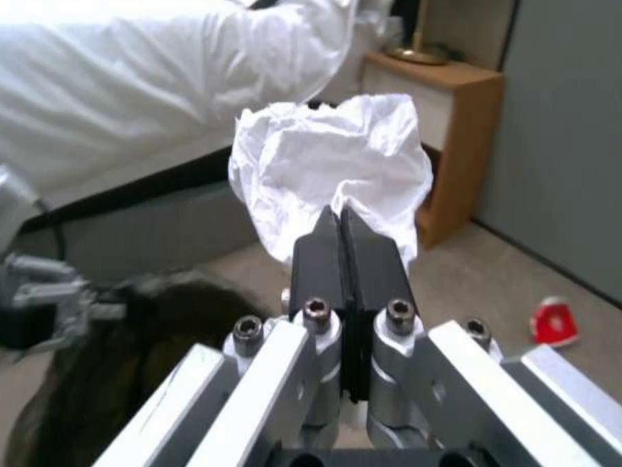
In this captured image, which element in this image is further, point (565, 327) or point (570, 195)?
point (570, 195)

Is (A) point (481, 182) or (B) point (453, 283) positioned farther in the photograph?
(A) point (481, 182)

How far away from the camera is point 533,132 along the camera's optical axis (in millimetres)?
1151

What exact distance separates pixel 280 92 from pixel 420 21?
1.888 ft

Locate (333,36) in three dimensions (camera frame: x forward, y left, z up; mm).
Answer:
(987, -67, 436)

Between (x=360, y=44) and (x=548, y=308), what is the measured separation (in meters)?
0.856

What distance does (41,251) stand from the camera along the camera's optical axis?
81.7cm

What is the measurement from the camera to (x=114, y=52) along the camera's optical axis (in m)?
0.710

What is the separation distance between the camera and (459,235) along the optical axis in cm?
132.4

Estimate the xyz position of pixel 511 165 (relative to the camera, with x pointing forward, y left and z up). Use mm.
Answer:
(1233, -736, 188)

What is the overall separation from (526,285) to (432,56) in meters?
0.664

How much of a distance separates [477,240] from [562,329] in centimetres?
41.1

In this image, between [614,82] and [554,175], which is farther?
[554,175]

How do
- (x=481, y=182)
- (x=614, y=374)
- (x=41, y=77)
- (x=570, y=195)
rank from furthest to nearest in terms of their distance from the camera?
(x=481, y=182) > (x=570, y=195) > (x=614, y=374) > (x=41, y=77)

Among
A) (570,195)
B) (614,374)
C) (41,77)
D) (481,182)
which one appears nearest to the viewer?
(41,77)

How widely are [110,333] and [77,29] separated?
0.583 m

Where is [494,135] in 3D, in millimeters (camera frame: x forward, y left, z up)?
(1244, -679, 274)

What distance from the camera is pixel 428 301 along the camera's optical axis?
1050 millimetres

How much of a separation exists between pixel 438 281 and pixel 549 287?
394 mm

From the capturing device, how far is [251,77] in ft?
2.980

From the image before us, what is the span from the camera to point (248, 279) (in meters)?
1.042

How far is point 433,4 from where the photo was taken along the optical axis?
126.6 cm

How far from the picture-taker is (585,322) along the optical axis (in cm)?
104.1
